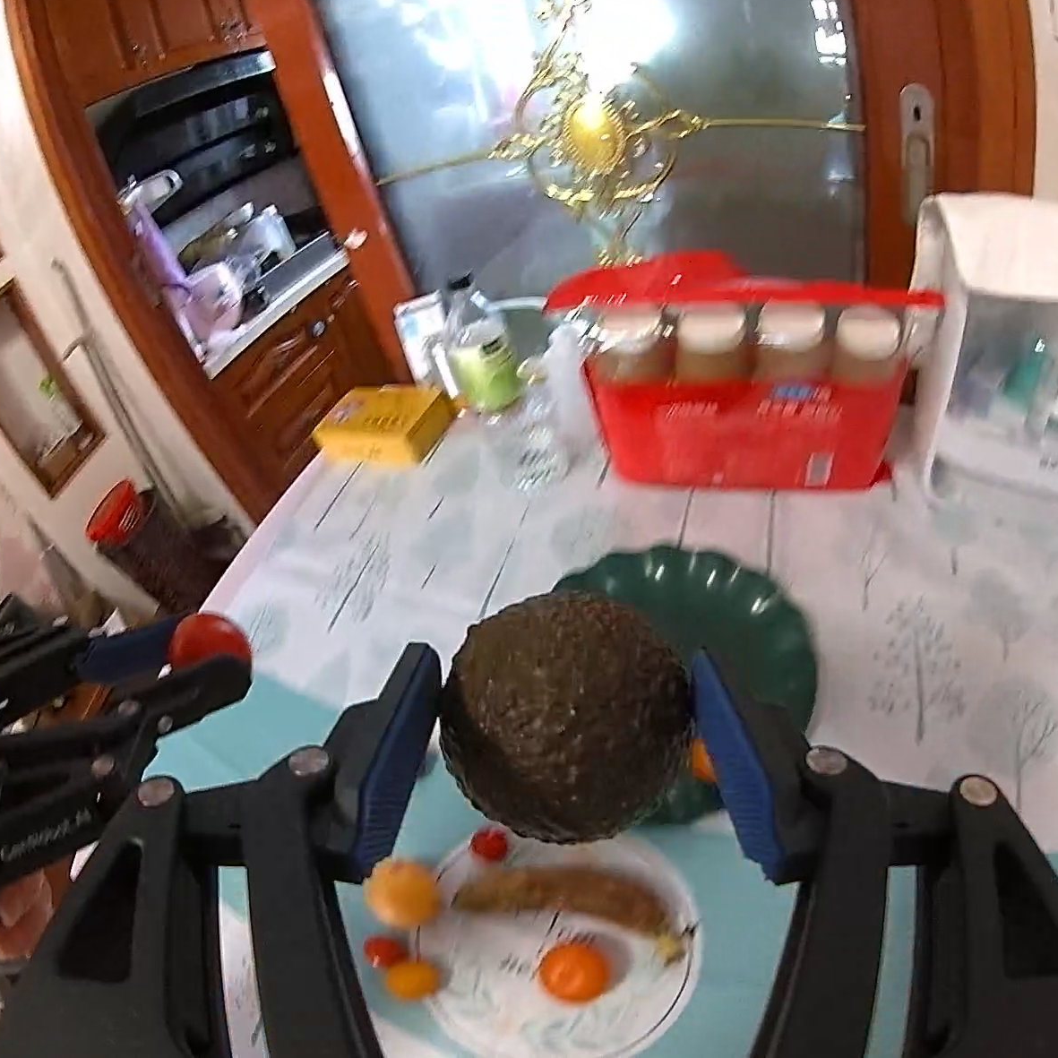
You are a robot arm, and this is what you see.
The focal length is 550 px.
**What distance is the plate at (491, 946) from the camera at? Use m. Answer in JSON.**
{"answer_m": 0.288}

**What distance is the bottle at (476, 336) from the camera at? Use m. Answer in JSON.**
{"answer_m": 0.629}

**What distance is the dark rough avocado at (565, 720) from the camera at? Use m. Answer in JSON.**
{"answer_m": 0.102}

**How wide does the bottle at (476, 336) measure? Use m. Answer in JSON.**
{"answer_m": 0.077}

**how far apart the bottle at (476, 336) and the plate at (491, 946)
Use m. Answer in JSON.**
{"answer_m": 0.617}

